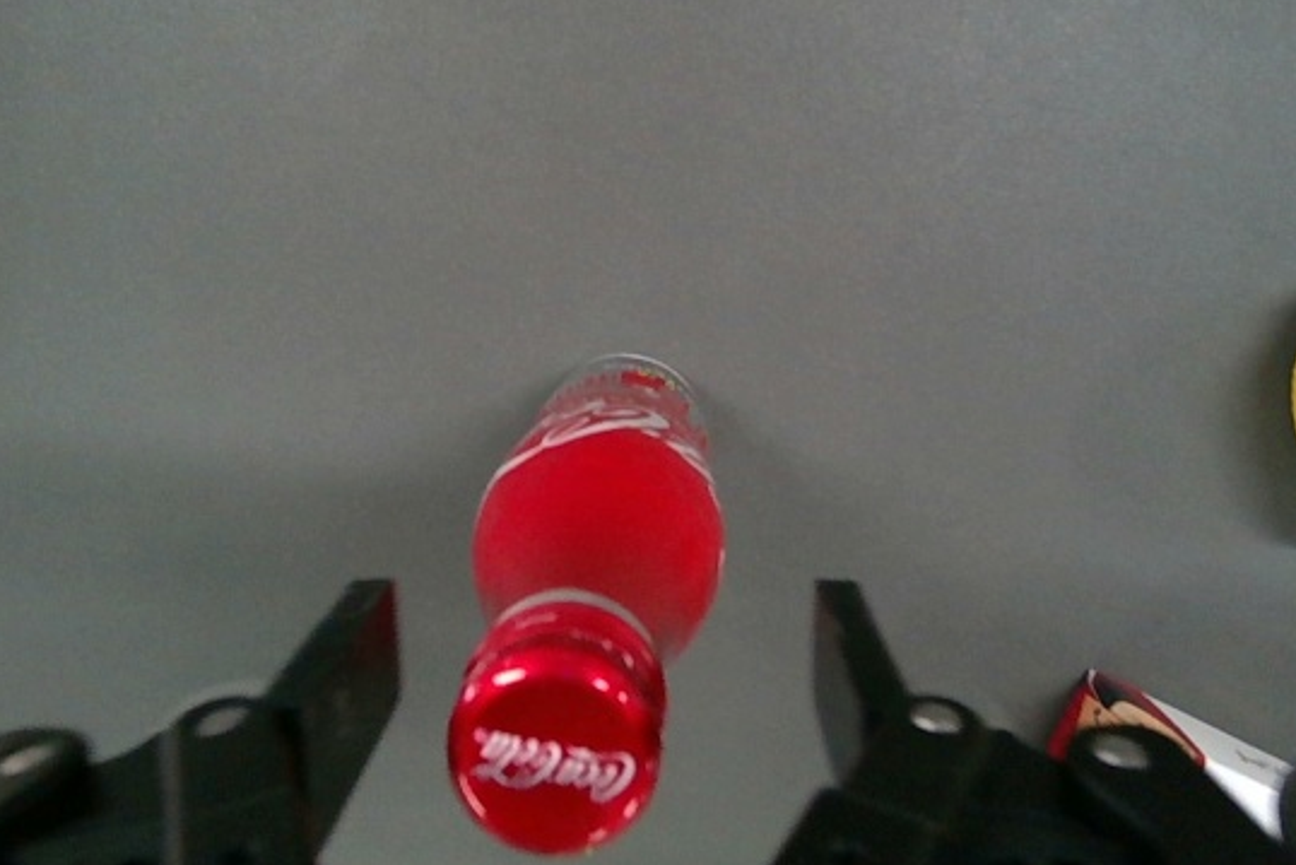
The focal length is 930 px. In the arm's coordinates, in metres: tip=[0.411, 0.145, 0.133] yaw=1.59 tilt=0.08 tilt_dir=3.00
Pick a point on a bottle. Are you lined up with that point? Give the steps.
Bottle: at (596, 538)
Where the gripper would land: (593, 614)
Offset right in the picture ≈ 0.000 m
Offset up in the picture ≈ 0.010 m
Picture right, in the arm's axes = (cos(yaw), sin(yaw)) = (cos(1.59), sin(1.59)) = (-0.019, 1.000)
Picture up, in the arm's axes = (-sin(yaw), cos(yaw)) = (-1.000, -0.019)
Move = offset right × picture right + offset up × picture up = 0.000 × (-0.019, 1.000) + 0.010 × (-1.000, -0.019) = (-0.010, 0.000) m
Target = tip + move = (0.411, 0.145) + (-0.010, 0.000) = (0.401, 0.145) m
Length of the move = √((-0.010)² + 0.000²) = 0.010 m
Lined up (within 0.02 m)? 0.010 < 0.02, so yes
